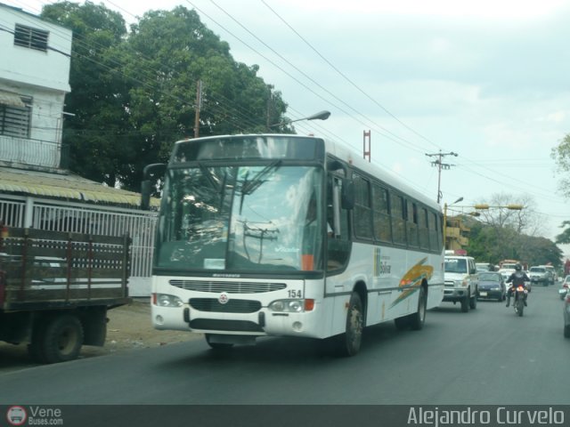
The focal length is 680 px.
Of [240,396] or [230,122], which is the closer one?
[240,396]

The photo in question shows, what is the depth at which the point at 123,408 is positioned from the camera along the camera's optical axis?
6887 mm

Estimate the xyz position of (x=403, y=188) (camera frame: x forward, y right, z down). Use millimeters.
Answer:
(14781, 2600, -555)

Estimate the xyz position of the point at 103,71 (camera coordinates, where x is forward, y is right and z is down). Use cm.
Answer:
(3378, -906, -710)

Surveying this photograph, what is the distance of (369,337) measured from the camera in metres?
14.4

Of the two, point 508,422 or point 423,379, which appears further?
point 423,379

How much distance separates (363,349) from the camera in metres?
12.3

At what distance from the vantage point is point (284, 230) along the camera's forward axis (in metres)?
9.23

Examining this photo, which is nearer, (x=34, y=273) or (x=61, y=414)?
(x=61, y=414)

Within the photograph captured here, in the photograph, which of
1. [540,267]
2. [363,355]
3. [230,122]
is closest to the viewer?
[363,355]

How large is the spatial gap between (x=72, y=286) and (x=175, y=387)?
117 inches

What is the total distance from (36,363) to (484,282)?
2632 cm

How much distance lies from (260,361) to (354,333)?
164 cm

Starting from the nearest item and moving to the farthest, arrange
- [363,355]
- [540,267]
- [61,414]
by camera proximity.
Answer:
[61,414], [363,355], [540,267]

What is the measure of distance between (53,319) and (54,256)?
93cm

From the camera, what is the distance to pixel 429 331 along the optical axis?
1619 centimetres

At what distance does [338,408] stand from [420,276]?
9.56 meters

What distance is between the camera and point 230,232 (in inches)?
369

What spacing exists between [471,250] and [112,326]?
68.3m

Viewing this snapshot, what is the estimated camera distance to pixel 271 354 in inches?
441

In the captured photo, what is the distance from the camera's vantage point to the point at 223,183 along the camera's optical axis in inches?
380

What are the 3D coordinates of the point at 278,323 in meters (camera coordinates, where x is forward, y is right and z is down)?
(9.05, -0.09, 1.47)

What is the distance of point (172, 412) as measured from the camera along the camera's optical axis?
6762mm
